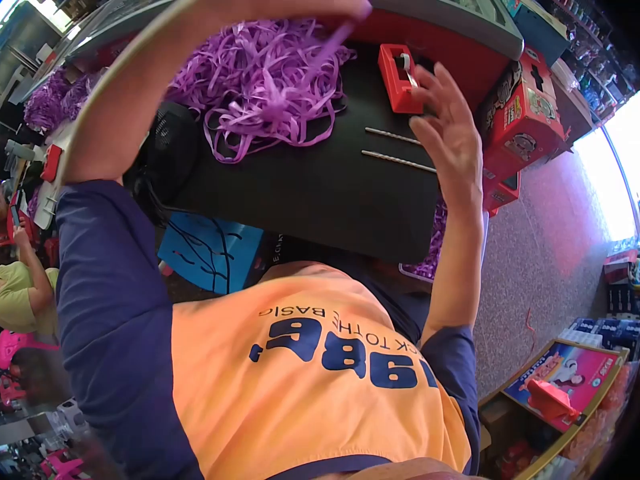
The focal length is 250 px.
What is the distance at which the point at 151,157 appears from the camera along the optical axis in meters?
0.37

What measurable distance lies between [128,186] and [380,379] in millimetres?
516

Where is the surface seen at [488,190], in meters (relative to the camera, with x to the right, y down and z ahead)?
(0.522, -0.150, 0.615)

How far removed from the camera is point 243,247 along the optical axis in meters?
0.76

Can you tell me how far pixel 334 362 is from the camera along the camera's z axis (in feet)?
0.70

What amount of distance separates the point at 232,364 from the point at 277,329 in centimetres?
6.3

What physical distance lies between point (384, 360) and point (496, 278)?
50.16 inches

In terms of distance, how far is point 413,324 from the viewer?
0.60 m

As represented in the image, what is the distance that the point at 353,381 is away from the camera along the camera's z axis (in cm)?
19.8

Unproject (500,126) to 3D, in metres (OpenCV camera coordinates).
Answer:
(0.408, -0.248, 0.395)

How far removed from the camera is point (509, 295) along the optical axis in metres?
1.12

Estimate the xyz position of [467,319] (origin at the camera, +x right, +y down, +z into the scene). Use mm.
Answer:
(222, 117, 307)

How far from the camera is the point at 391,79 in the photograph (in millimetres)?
383

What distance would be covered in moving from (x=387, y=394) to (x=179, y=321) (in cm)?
19.8

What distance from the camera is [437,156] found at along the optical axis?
20.8cm

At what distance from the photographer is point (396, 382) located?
21.7 cm
